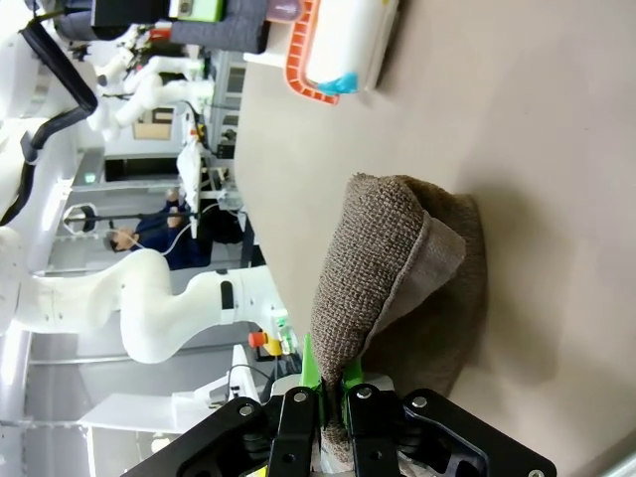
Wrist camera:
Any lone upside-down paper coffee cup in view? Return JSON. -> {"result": false}
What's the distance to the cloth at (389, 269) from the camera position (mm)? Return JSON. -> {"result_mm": 120}
